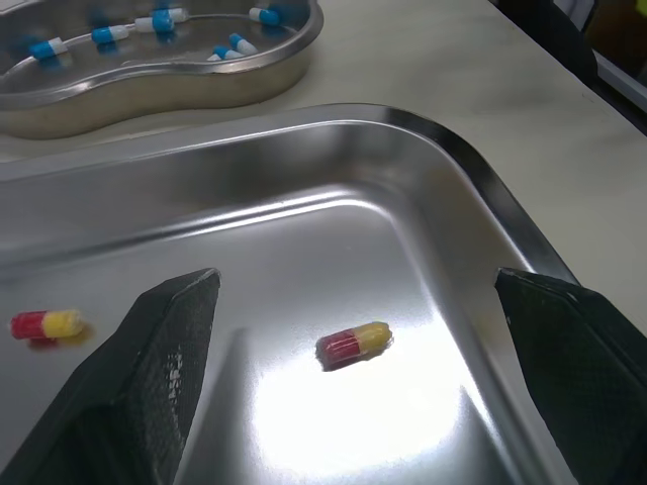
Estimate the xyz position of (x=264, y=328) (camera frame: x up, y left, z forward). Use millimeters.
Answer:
(-27, 19, 123)

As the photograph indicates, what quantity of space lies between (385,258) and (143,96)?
0.131 m

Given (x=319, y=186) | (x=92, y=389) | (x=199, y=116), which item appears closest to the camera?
(x=92, y=389)

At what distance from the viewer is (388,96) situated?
192 mm

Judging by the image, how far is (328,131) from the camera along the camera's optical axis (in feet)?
0.474

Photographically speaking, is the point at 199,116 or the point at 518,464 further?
the point at 199,116

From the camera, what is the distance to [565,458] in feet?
0.241

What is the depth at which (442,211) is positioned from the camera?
13.1cm

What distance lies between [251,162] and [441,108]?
9.7 cm

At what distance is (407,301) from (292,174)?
0.204 feet

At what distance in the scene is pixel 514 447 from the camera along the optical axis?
0.096 m

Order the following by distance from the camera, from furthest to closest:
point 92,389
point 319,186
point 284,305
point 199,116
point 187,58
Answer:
point 187,58 → point 199,116 → point 319,186 → point 284,305 → point 92,389

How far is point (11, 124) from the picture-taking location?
0.170m

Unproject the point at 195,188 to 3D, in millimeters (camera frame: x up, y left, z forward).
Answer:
(20, 47, 144)

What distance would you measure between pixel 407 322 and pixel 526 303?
0.040m

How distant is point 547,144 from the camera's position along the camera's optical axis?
6.61 inches

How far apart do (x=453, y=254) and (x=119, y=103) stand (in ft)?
0.515

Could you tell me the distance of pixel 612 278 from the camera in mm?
129

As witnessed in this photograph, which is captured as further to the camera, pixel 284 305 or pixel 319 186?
pixel 319 186

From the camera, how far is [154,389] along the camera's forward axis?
6.2 centimetres

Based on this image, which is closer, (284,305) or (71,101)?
(284,305)

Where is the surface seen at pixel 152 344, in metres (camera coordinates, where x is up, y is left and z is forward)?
(-0.016, 0.027, 0.063)

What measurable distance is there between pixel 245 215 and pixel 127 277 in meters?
0.045
